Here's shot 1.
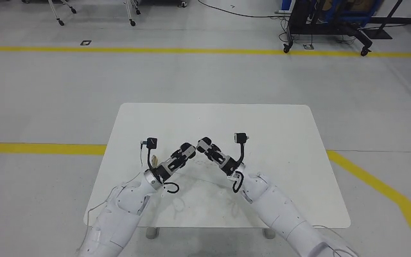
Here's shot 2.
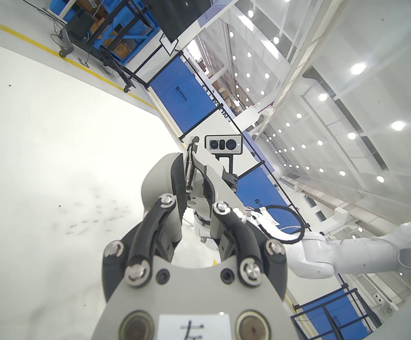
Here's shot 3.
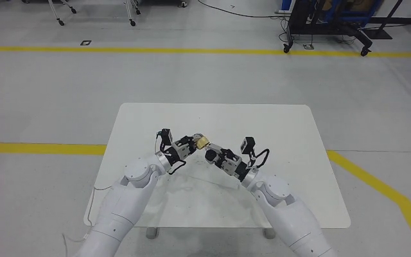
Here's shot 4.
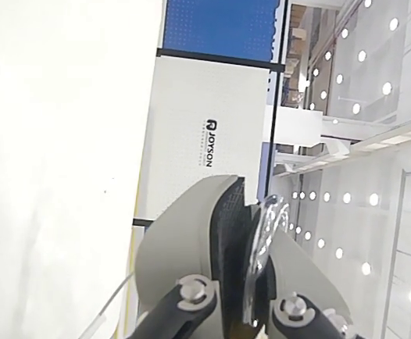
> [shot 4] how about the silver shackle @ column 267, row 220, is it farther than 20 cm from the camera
no
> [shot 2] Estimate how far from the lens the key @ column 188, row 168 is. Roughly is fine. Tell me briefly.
The key @ column 188, row 168 sits about 16 cm away.
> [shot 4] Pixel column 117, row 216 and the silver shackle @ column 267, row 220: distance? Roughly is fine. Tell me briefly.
That's roughly 49 cm.
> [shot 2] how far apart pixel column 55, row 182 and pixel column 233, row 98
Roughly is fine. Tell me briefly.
I get 661 cm.
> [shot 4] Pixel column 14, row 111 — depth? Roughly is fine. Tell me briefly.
About 27 cm from the camera.
